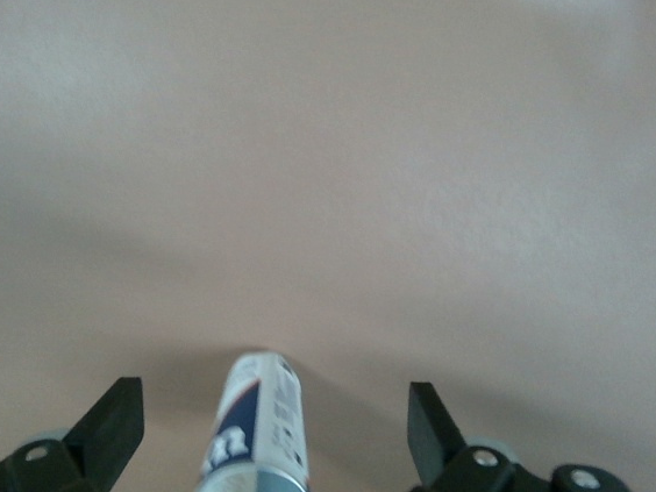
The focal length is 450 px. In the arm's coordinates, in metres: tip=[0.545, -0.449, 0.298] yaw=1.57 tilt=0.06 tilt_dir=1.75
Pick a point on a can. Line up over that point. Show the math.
Can: pixel (256, 466)
Spot straight below the gripper: (276, 275)
Error right in the image ≈ -0.015 m
Error up in the image ≈ -0.090 m
Image right, in the arm's axes = (cos(yaw), sin(yaw)) = (cos(1.57), sin(1.57)) = (0.001, 1.000)
Image up, in the arm's axes = (-sin(yaw), cos(yaw)) = (-1.000, 0.001)
Move = error right × image right + error up × image up = -0.015 × (0.001, 1.000) + (-0.090) × (-1.000, 0.001) = (0.090, -0.015) m
Goal = tip + move = (0.545, -0.449) + (0.090, -0.015) = (0.635, -0.464) m
Distance to move = √(0.090² + (-0.015)²) = 0.091 m
Lined up before the move (within 0.02 m)? 0.091 ≥ 0.02, so no
